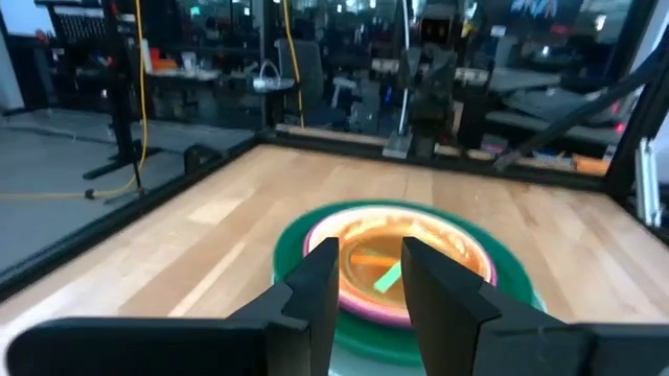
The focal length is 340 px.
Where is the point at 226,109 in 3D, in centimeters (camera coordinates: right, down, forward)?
(-116.7, -86.3, 354.7)

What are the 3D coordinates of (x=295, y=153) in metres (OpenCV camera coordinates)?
(-0.092, -0.084, 0.745)

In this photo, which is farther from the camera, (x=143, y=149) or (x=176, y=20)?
(x=176, y=20)

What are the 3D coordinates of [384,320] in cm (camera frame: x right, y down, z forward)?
(3.7, 10.3, 27.1)

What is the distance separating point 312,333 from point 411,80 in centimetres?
48.1

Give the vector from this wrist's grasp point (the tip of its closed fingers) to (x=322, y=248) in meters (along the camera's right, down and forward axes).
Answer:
(-0.014, -0.003, -0.013)

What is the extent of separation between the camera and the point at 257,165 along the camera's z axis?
662 mm

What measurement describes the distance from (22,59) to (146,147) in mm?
1939

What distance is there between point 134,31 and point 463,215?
2240 millimetres

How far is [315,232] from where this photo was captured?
37.2cm

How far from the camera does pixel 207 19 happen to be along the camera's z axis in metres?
3.313

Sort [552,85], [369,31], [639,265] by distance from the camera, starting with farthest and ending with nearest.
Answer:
[369,31], [552,85], [639,265]

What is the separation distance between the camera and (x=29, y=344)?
0.036 meters

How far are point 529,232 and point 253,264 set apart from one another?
39.1 cm

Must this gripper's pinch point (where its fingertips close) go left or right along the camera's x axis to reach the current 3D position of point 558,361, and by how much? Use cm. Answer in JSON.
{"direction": "right", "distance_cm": 1.7}

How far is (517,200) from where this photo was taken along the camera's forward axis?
1.946 feet

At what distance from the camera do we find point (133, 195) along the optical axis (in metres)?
2.217

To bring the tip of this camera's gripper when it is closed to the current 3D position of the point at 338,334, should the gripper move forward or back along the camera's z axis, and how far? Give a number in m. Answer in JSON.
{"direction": "forward", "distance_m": 0.142}

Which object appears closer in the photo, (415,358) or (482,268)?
(415,358)

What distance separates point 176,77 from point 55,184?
3.834ft

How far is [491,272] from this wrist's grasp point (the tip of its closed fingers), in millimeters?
262

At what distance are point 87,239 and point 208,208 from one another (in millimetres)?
149

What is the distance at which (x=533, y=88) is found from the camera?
1085mm

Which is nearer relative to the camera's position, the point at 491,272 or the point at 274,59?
the point at 491,272

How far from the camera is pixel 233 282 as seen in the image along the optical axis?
0.352 m

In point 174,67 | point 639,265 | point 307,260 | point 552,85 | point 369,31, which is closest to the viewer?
point 307,260

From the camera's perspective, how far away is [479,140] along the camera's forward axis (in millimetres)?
1016
